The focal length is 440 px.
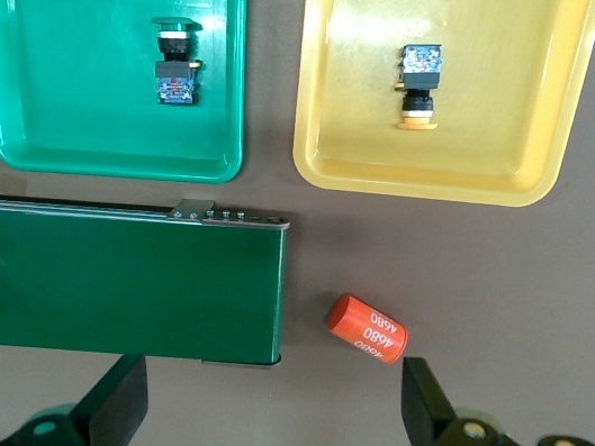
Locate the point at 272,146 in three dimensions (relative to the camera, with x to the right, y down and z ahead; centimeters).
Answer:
(-2.6, -8.0, 45.2)

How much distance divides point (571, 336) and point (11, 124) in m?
0.666

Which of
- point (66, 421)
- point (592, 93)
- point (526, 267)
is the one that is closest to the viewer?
point (66, 421)

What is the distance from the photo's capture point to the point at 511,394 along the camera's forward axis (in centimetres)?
54.3

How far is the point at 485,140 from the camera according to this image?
442 mm

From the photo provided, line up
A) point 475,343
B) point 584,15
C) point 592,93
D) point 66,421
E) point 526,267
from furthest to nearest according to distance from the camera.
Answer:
point 475,343 → point 526,267 → point 592,93 → point 584,15 → point 66,421

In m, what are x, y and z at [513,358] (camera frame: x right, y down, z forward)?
(0.263, 0.166, 0.526)

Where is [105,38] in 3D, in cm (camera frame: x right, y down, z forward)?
(-18.9, -18.2, 42.4)

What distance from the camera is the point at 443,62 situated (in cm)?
41.8

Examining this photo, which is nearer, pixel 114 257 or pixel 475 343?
pixel 114 257

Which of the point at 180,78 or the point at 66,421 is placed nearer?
the point at 66,421

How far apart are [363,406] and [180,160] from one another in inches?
14.83

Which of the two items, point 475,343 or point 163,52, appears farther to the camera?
point 475,343

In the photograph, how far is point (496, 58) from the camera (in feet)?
1.359

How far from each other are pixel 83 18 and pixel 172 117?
0.124 meters

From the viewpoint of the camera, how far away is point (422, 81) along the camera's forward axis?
1.308ft

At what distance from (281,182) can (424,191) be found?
0.488 feet

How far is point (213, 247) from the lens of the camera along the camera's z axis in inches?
16.56

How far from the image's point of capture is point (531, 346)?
20.43 inches

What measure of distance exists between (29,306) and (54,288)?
0.115ft

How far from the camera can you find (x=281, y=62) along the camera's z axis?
1.390 ft

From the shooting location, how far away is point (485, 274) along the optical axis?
49.1cm

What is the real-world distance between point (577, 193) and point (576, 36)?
163 millimetres
